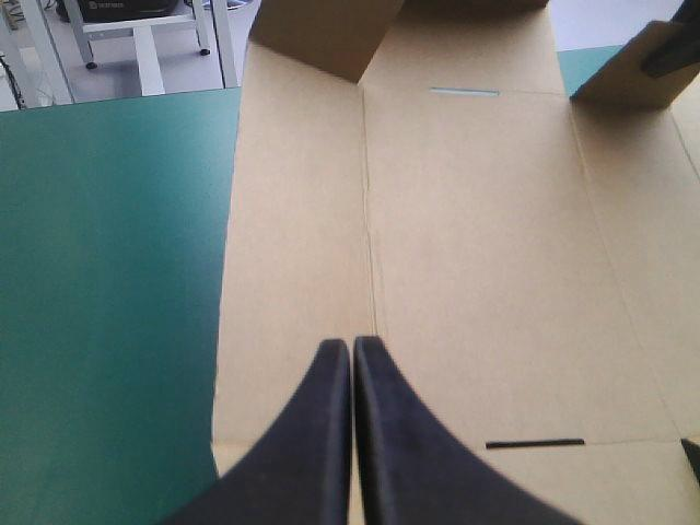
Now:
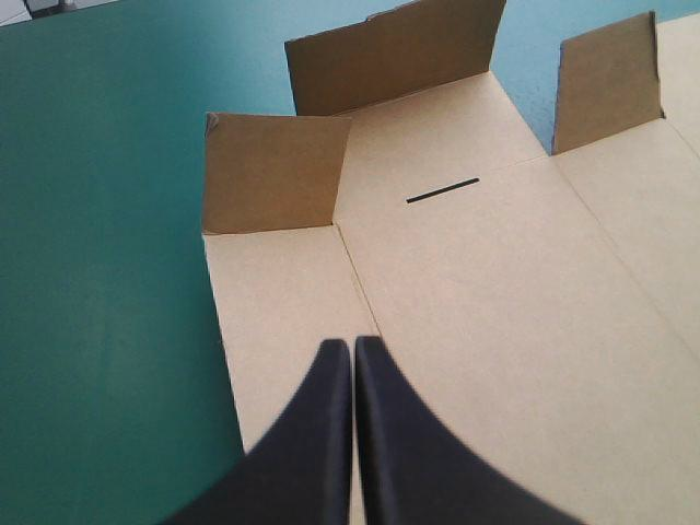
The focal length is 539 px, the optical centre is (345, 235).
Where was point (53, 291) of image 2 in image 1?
[41, 313]
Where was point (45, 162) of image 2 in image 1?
[46, 211]
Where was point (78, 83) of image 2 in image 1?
[84, 155]
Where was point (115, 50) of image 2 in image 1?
[121, 133]
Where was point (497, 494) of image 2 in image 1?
on the gripper
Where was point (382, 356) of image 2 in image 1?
on the gripper
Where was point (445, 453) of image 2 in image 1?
on the gripper
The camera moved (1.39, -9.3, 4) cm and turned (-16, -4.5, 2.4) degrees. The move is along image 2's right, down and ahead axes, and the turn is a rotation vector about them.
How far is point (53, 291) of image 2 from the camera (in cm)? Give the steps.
Same point in image 1: (41, 313)
Lens distortion: small
Corrected for the turn = (41, 313) rotated by (16, 4.5, -2.4) degrees = (96, 173)
Disparity in y = 173 - 291 = -118 px
Pixels from centre = 173 - 235 = -62 px
Depth = (focal length * move down - pixels from centre * move ahead) / disparity = (539 * (-9.3) - (-62) * 4) / (-118) = (-5012.7 - (-248)) / (-118) = -4764.7 / (-118) = 40.4 cm
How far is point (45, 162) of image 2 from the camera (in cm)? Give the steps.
Same point in image 1: (46, 211)
Lens distortion: small
Corrected for the turn = (46, 211) rotated by (16, 4.5, -2.4) degrees = (82, 71)
Disparity in y = 71 - 162 = -91 px
Pixels from centre = 71 - 235 = -164 px
Depth = (focal length * move down - pixels from centre * move ahead) / disparity = (539 * (-9.3) - (-164) * 4) / (-91) = (-5012.7 - (-656)) / (-91) = -4356.7 / (-91) = 47.9 cm
